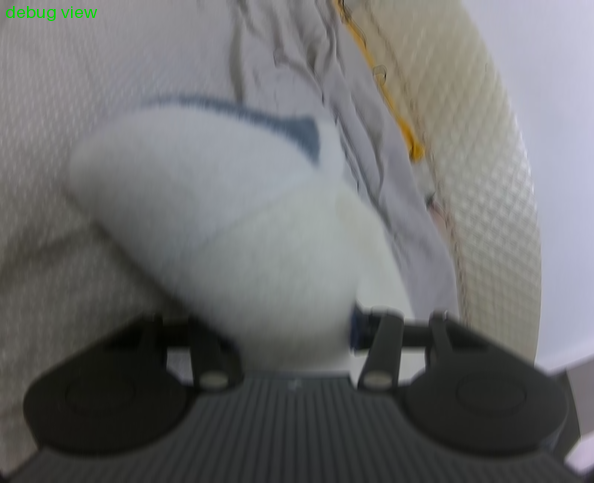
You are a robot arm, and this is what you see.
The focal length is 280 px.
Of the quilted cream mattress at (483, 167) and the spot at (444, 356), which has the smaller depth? spot at (444, 356)
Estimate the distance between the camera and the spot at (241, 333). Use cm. 10.0
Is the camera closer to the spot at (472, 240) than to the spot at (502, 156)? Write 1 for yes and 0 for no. 0
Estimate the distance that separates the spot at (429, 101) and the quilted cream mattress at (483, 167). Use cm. 28.2
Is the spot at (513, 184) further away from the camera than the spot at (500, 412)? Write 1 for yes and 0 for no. 1
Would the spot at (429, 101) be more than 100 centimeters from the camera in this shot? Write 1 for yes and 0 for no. 0
